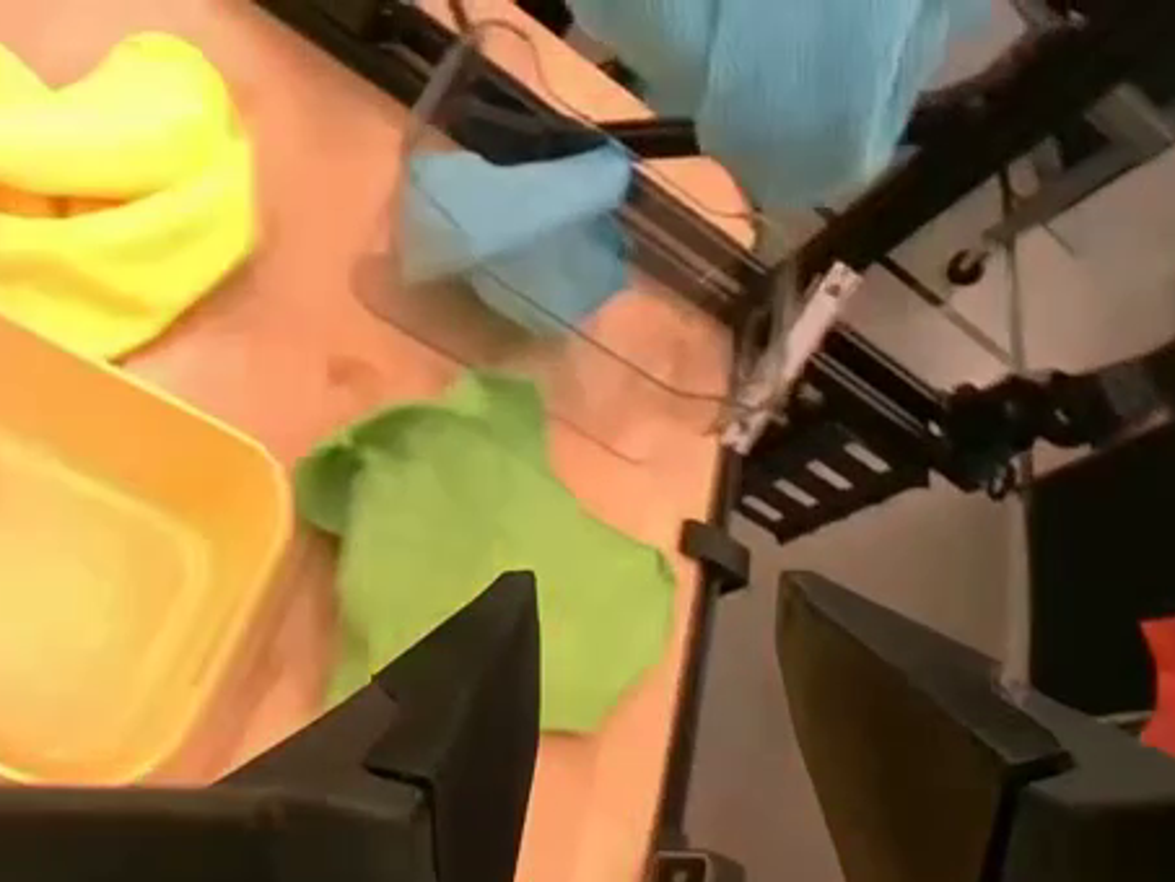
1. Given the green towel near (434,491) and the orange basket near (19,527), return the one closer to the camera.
orange basket
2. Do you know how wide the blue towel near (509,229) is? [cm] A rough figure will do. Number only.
8
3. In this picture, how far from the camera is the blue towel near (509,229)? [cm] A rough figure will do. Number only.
46
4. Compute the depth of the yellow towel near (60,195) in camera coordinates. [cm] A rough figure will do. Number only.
39
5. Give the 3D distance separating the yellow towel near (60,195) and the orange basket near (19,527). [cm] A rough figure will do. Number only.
16
